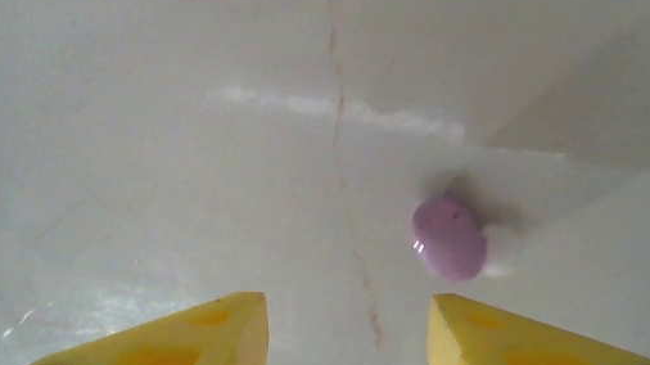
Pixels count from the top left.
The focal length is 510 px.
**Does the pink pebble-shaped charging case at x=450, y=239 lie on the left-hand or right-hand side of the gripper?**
right

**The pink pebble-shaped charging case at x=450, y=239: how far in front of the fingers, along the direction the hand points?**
3.2 cm

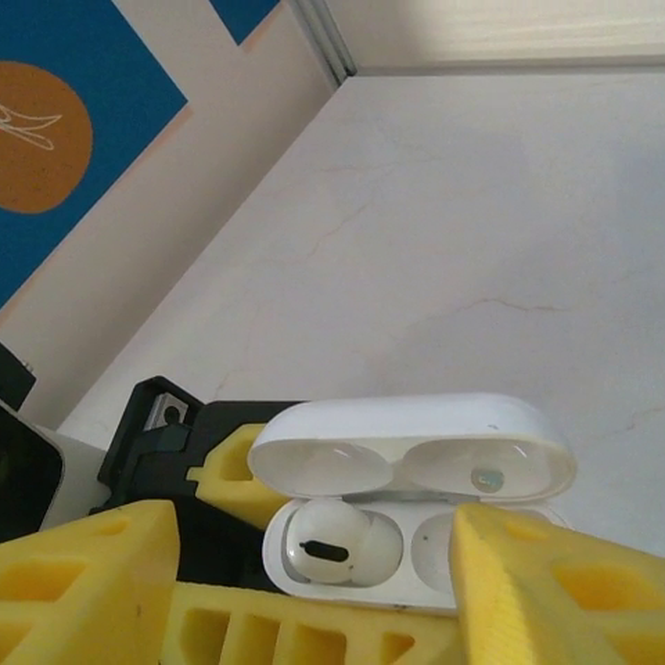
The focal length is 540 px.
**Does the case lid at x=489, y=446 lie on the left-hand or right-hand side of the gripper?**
right

